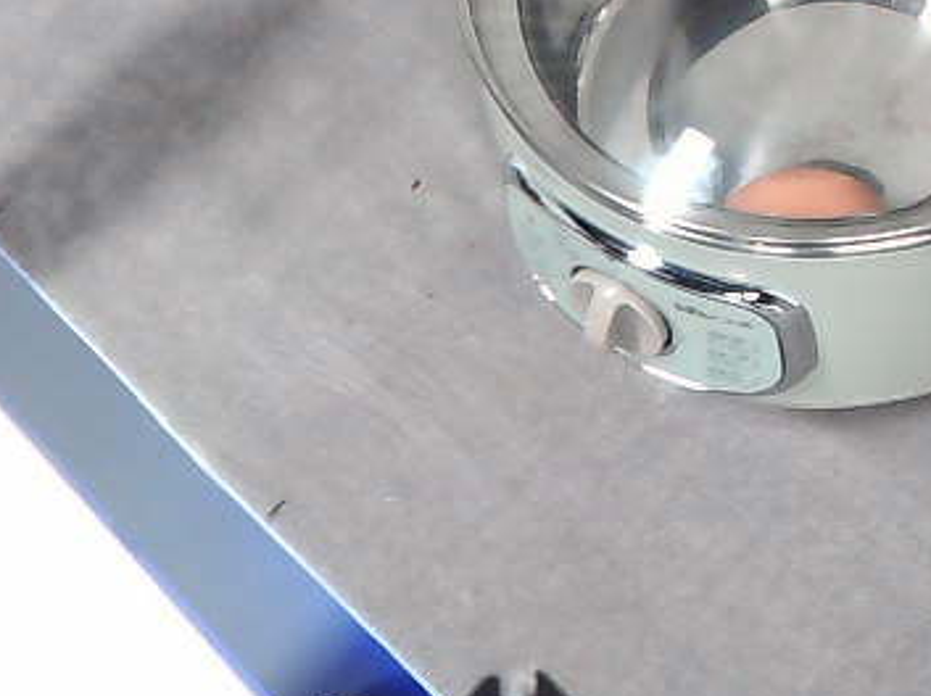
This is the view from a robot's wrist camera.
Input: The knob at (621, 322) is where the egg at (808, 191) has to end up. Which way does it move, left or right?
Output: Left.
Input: width of the knob at (621, 322) more than 5.2 cm? True or false?
Output: False.
Input: Which way does the lid at (750, 83) need to move, left or right, to be horizontally centred in the photo?
Output: Left.
Input: Take the knob at (621, 322) as the reference point: in the frame, is the egg at (808, 191) up or down from it?
Output: Up.
